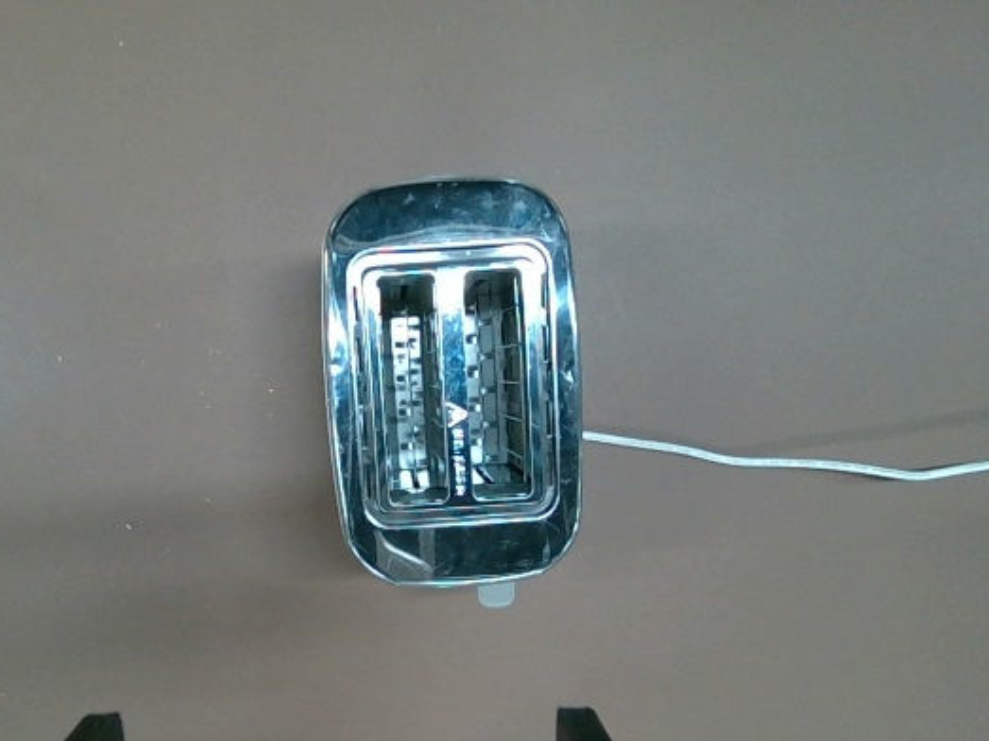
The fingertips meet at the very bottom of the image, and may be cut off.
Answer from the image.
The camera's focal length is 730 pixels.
Please say distance from gripper finger tip until the toaster @ (452,407). Measure in cm.
30 centimetres
